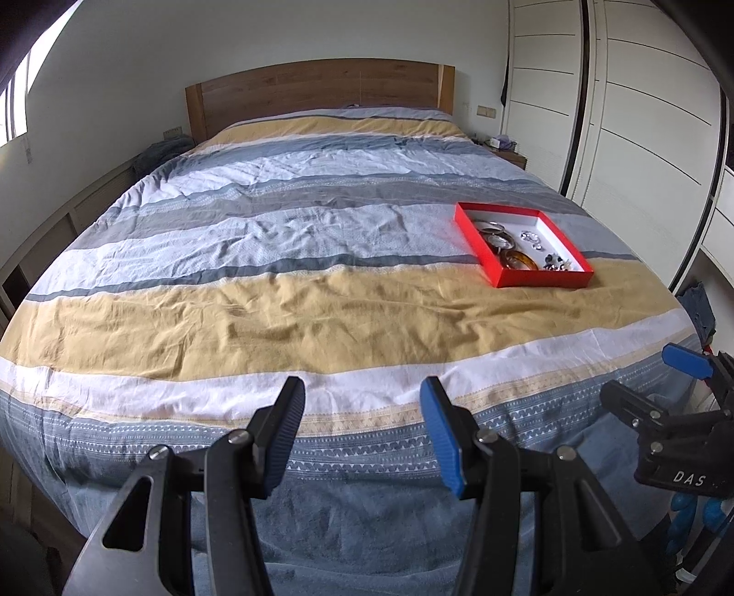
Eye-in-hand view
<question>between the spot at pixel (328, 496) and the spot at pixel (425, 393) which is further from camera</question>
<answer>The spot at pixel (328, 496)</answer>
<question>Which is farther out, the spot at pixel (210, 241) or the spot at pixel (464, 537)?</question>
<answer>The spot at pixel (210, 241)</answer>
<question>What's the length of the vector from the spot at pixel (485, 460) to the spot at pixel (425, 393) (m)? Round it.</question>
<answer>0.05 m</answer>
